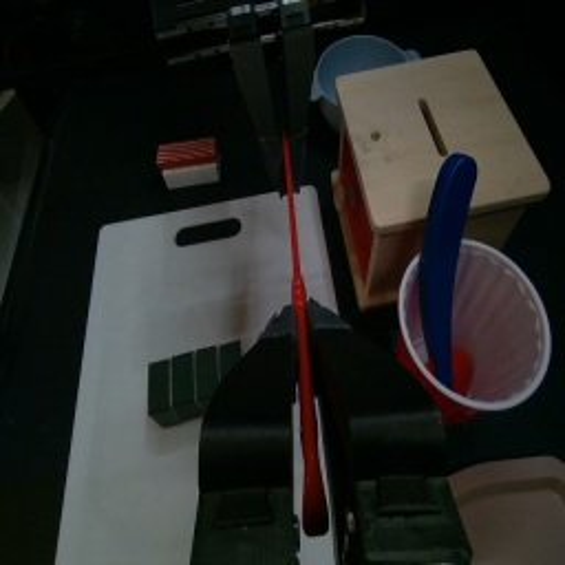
The camera depth at the spot at (78,530) is 30 cm.
A string stretched from the spot at (493,444) to the spot at (78,530) would measure 36 cm.
Measured in 3D, the distance from the spot at (524,329) to the spot at (40,422) is 42 cm.
The camera is separated from the spot at (40,422) by 33 cm.
The depth of the spot at (288,422) is 7 cm.
The camera sees the spot at (80,409) at a depth of 34 cm.
Going straight from the spot at (80,409) to the spot at (475,506) covers 36 cm.
Between the spot at (475,506) and the spot at (524,329), the nearer to the camera turns out to be the spot at (524,329).
